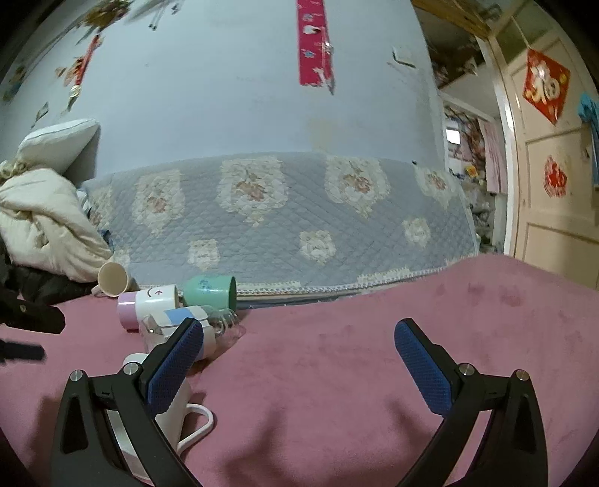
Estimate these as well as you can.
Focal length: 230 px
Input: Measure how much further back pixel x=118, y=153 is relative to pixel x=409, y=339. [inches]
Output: 20.4 in
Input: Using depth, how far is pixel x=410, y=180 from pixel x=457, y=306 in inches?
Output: 16.8 in
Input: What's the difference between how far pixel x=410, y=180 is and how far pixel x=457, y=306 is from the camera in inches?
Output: 11.1 in
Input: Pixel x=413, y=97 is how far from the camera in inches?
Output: 25.6 in
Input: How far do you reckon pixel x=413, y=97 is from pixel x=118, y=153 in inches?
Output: 45.0 in
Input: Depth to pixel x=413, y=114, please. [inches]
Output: 26.2 in
